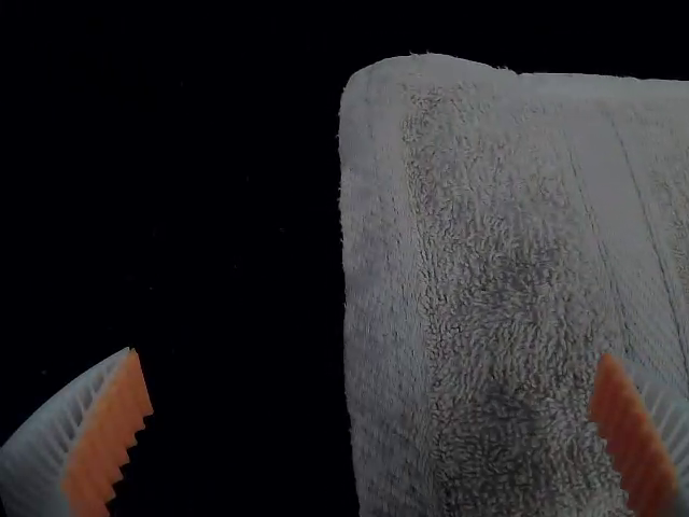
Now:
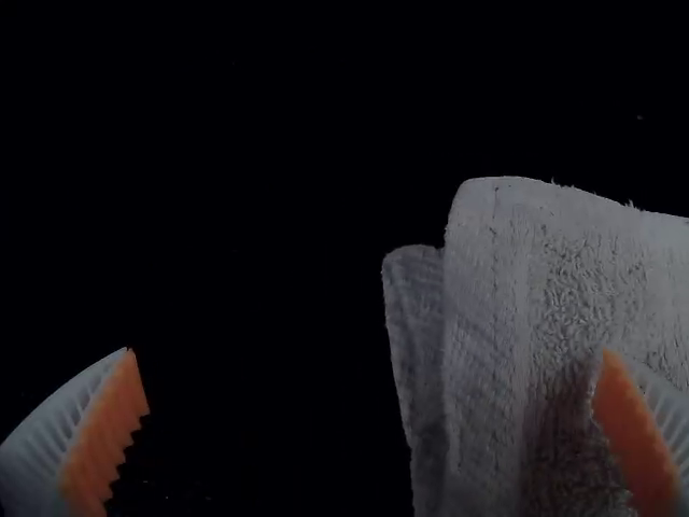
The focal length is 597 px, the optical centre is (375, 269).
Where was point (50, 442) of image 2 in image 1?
on the gripper
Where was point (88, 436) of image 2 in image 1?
on the gripper
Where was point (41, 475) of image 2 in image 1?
on the gripper
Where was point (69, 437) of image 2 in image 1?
on the gripper
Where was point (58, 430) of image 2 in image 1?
on the gripper
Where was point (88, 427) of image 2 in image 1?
on the gripper
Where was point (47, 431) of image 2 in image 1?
on the gripper
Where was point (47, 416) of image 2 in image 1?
on the gripper
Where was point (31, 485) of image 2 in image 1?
on the gripper
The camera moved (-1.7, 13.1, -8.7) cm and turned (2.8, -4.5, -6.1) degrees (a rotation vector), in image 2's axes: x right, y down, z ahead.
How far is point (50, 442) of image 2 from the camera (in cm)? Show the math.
Same point in image 1: it moves with the camera, so can't triangulate
Estimated depth ≈ 8.7 cm
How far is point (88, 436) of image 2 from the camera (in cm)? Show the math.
Same point in image 1: it moves with the camera, so can't triangulate
Estimated depth ≈ 9.2 cm
